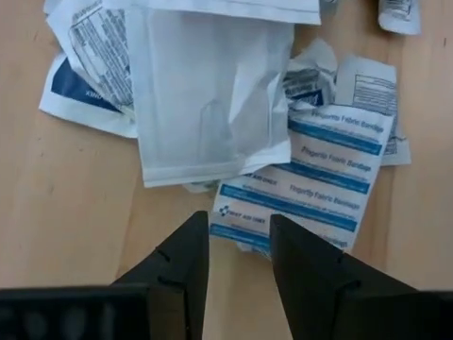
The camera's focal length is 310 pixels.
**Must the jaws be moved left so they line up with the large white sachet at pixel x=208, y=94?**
Yes

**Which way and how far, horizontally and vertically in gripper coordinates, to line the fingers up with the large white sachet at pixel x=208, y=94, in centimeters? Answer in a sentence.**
Aligning the claw with the large white sachet at pixel x=208, y=94 in the gripper's own frame takes 1.3 centimeters left and 4.4 centimeters up.

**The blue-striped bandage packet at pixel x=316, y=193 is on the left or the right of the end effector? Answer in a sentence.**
Relative to the gripper, the blue-striped bandage packet at pixel x=316, y=193 is on the right.

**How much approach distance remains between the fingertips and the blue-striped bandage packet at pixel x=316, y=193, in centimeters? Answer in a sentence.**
The fingertips would draw even with the blue-striped bandage packet at pixel x=316, y=193 after a forward move of 1.3 centimeters.

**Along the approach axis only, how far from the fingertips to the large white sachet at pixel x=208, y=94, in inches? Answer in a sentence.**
Depth-wise, along the approach, the large white sachet at pixel x=208, y=94 lies in front of the fingers by 0.6 inches.

